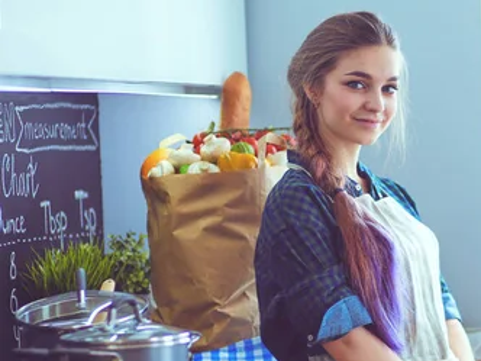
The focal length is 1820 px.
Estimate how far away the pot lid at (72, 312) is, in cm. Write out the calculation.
Endpoints: (16, 324), (146, 300)
Real size ~ 25.2 cm
Size in the image = sqrt((146 - 16)**2 + (324 - 300)**2) = 132 px
Depth = focal length * real size / size in the image = 1820 * 25.2 / 132 = 347.5 cm
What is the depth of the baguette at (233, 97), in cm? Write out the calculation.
Endpoints: (237, 71), (234, 129)
Real size ~ 14.2 cm
Size in the image = sqrt((237 - 234)**2 + (129 - 71)**2) = 58 px
Depth = focal length * real size / size in the image = 1820 * 14.2 / 58 = 445.6 cm
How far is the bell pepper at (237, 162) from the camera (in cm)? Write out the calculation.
Endpoints: (217, 163), (256, 159)
Real size ~ 8.6 cm
Size in the image = sqrt((256 - 217)**2 + (163 - 159)**2) = 39 px
Depth = focal length * real size / size in the image = 1820 * 8.6 / 39 = 401.3 cm
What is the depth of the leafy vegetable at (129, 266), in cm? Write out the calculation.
Endpoints: (130, 230), (136, 294)
Real size ~ 14.3 cm
Size in the image = sqrt((136 - 130)**2 + (294 - 230)**2) = 64 px
Depth = focal length * real size / size in the image = 1820 * 14.3 / 64 = 406.7 cm
